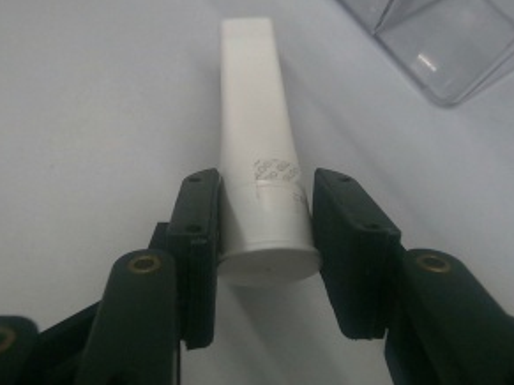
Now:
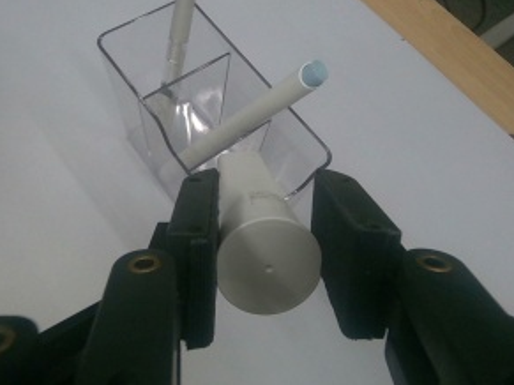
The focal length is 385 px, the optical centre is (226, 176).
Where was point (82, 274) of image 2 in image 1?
[203, 111]
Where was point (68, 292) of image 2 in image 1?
[180, 137]
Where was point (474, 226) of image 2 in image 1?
out of view
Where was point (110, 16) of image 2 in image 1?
out of view
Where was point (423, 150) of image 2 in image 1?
out of view
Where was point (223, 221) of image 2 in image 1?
moved
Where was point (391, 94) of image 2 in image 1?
out of view
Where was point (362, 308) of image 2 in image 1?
on the gripper
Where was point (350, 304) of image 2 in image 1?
on the gripper
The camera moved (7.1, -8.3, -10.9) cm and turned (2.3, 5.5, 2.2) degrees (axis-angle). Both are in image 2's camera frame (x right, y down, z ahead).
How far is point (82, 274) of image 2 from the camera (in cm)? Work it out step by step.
In image 1: (203, 111)
Lens distortion: small
Without the rotation = (203, 111) rotated by (-2.3, -5.5, -2.2) degrees = (164, 128)
Disparity in y = 128 − 274 = -146 px
Pixels from centre = 128 − 176 = -48 px
Depth = (focal length × move down − pixels from centre × move ahead) ÷ disparity = (385 × (-8.3) − (-48) × (-10.9)) ÷ (-146) = (-3195.5 − 523.2) ÷ (-146) = -3718.7 ÷ (-146) = 25.5 cm
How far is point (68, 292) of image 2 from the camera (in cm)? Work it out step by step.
In image 1: (180, 137)
Lens distortion: small
Without the rotation = (180, 137) rotated by (-2.3, -5.5, -2.2) degrees = (141, 155)
Disparity in y = 155 − 292 = -137 px
Pixels from centre = 155 − 176 = -21 px
Depth = (focal length × move down − pixels from centre × move ahead) ÷ disparity = (385 × (-8.3) − (-21) × (-10.9)) ÷ (-137) = (-3195.5 − 228.9) ÷ (-137) = -3424.4 ÷ (-137) = 25.0 cm
